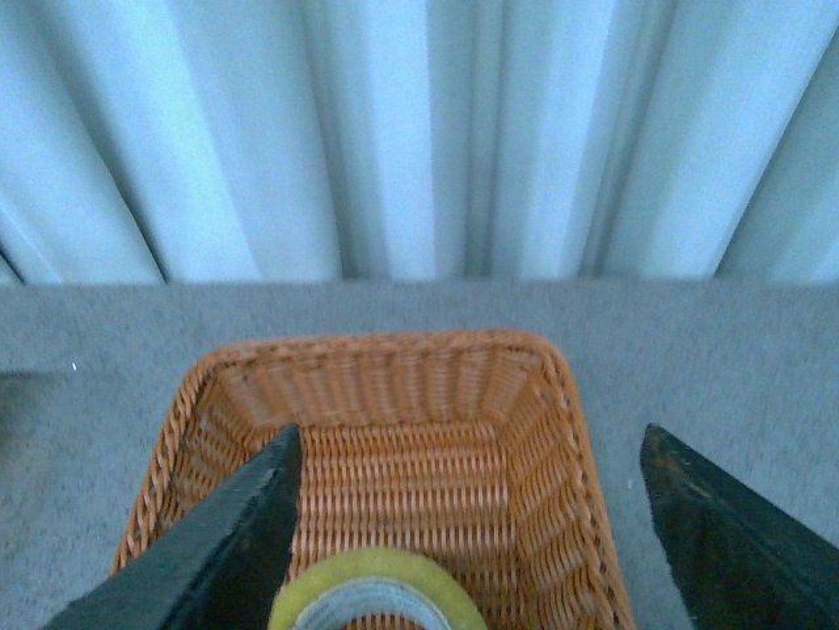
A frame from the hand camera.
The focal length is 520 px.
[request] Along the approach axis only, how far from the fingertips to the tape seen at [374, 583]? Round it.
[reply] About 8 centimeters, forward only.
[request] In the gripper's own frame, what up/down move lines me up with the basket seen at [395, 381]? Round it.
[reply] Move 14 centimeters down.
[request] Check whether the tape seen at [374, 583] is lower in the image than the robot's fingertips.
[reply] Yes.
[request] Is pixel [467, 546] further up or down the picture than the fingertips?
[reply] In the picture, pixel [467, 546] appears further down.
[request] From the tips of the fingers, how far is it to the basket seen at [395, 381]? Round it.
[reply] I'd put it at 25 centimeters.
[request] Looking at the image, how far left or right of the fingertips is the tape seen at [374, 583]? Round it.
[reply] 3 centimeters left, roughly.
